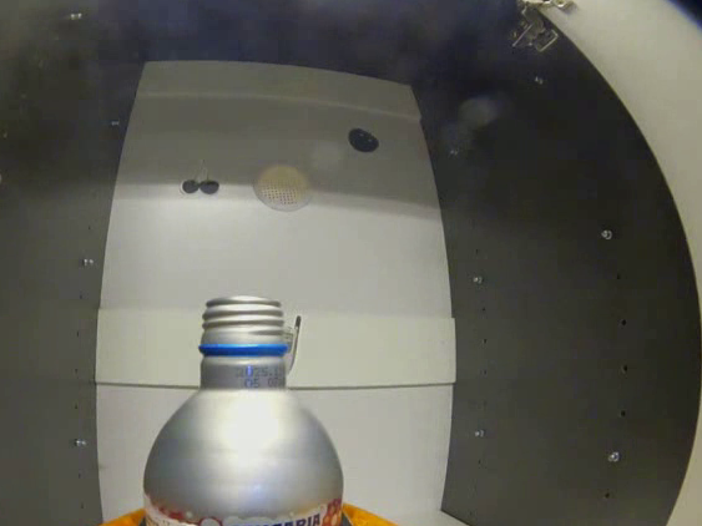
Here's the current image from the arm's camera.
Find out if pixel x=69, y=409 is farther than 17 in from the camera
Nope

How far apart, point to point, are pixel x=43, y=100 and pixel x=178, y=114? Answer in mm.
231 mm

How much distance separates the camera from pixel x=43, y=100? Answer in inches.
6.5 in

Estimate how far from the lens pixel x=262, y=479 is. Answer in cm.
7.9 cm

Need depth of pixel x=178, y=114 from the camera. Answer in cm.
38.4 cm

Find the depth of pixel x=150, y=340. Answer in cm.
28.4 cm

